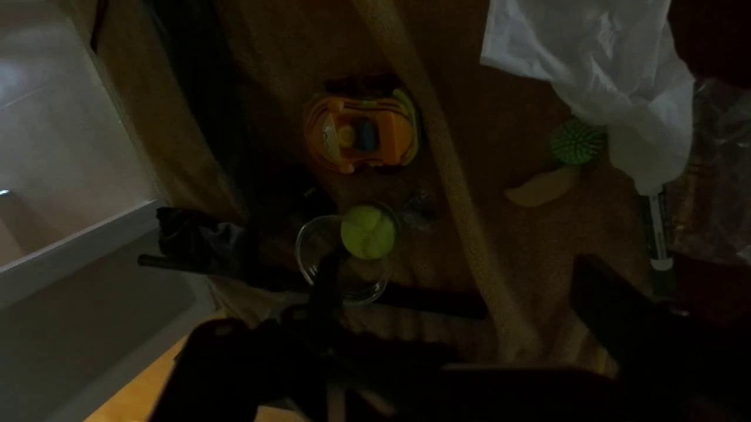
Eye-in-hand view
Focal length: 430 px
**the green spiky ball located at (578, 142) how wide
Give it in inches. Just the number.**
1.6

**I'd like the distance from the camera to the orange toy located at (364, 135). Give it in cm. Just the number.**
39.8

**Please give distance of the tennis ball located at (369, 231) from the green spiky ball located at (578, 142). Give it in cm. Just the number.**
21.4

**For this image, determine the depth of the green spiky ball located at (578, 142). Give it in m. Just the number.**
0.350

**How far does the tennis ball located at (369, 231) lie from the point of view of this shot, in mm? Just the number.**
451

